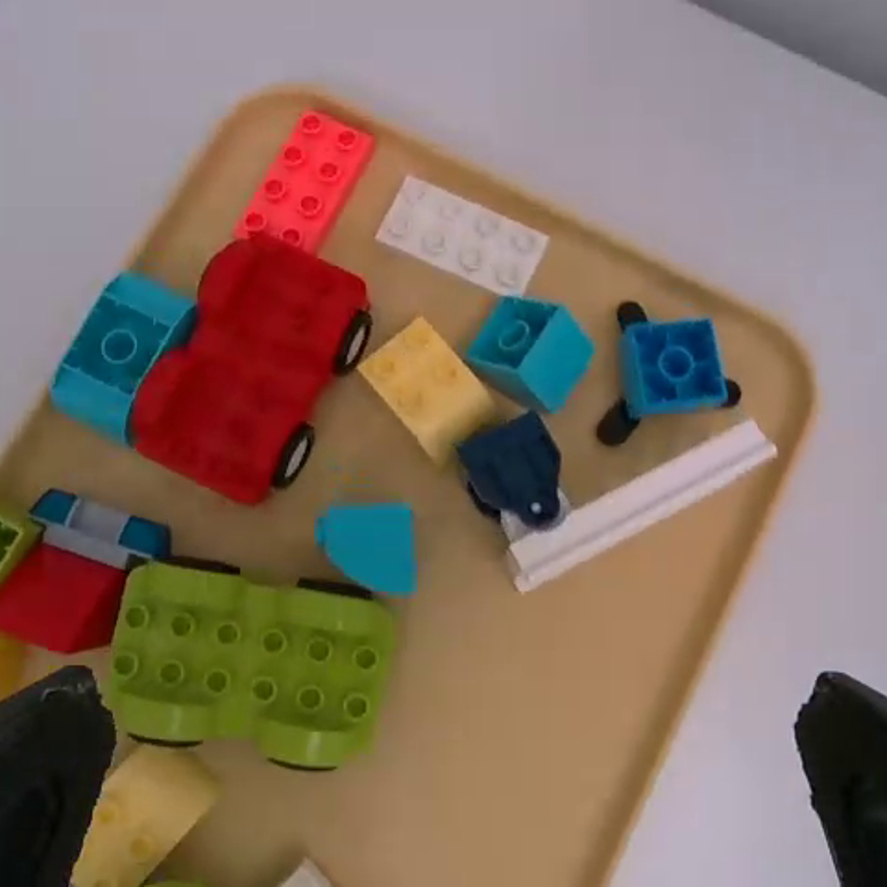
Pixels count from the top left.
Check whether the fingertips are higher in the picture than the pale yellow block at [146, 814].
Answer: Yes.
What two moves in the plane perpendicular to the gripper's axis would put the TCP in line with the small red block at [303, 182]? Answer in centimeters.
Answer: Move 6.0 cm left and 4.2 cm up.
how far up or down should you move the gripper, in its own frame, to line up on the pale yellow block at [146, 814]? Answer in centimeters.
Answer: The gripper should go 14.3 cm down.
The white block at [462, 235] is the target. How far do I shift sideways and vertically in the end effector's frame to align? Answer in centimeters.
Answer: It's 0.5 cm right and 2.2 cm up.
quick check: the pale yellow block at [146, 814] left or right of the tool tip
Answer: Left!
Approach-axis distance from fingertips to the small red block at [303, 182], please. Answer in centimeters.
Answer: The small red block at [303, 182]: 24.5 cm.
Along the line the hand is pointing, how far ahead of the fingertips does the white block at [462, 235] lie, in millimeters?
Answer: Roughly 232 mm ahead of the tips.
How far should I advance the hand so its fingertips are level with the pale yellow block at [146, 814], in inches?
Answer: Something like 3.6 in.
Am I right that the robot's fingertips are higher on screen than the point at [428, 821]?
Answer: Yes.
